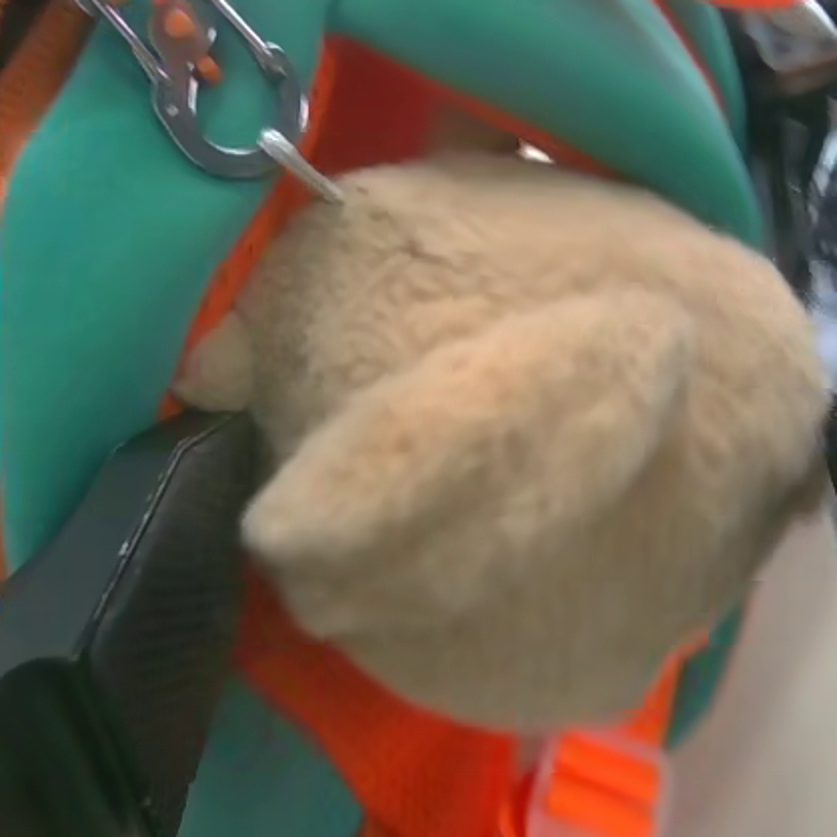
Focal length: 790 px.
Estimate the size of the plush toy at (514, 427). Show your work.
Actual span ≈ 6.5 cm
Edges: (290, 228), (721, 611)
Apparent span = sqrt((721 - 290)^2 + (611 - 228)^2) = 577 px
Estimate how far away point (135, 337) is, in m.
0.079
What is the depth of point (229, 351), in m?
0.085
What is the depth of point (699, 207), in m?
0.104
